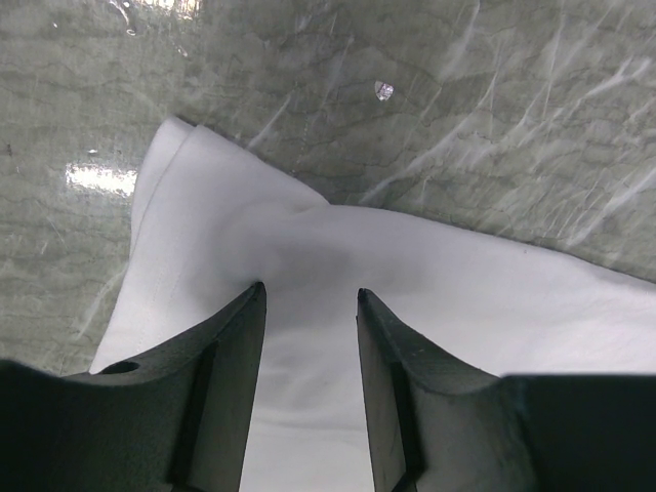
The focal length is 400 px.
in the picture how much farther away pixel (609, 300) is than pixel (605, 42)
The camera's distance to pixel (609, 300) is greater than its distance to pixel (605, 42) by 2.1 inches.
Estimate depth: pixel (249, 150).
From the viewpoint of this photo, pixel (249, 150) is 5.7 inches away.
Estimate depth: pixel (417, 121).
The distance between the lens and pixel (417, 121) is 5.9 inches.
